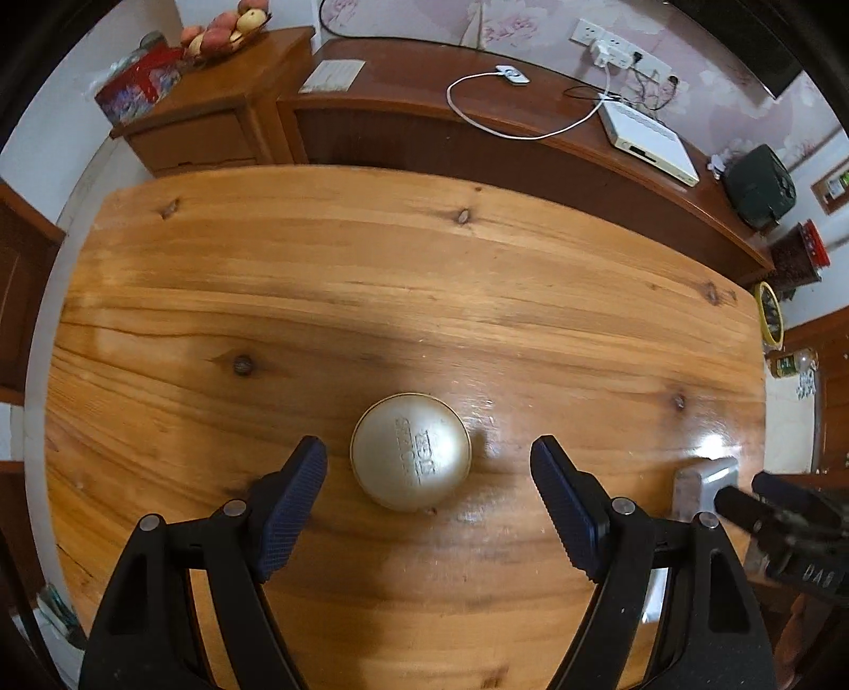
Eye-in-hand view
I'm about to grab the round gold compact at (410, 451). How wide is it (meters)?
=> 0.051 m
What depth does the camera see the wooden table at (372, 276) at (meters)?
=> 0.157 m
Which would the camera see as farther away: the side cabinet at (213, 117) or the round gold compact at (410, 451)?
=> the side cabinet
